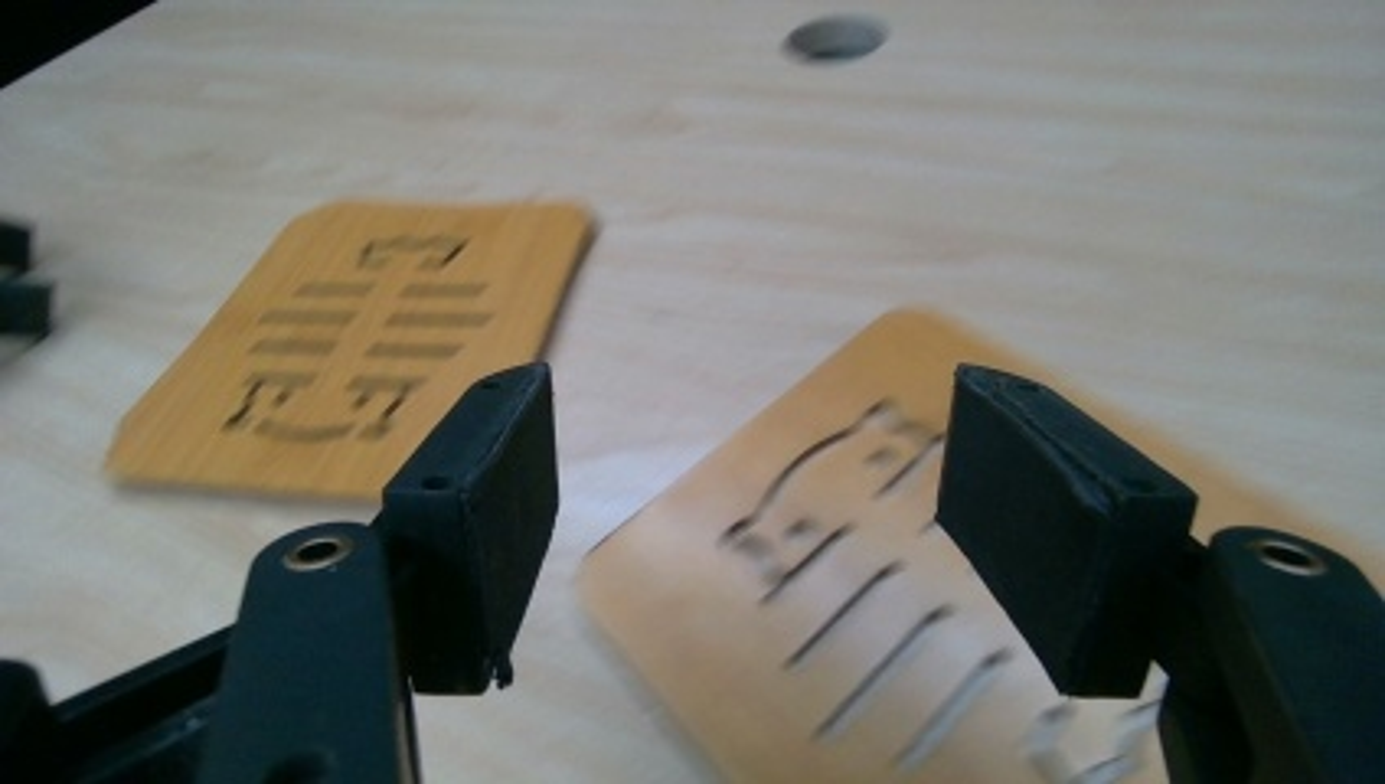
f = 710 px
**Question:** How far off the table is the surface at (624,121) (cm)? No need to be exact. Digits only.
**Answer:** 0

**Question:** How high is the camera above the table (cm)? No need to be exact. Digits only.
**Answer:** 17

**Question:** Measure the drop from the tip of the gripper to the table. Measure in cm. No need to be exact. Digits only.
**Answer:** 8

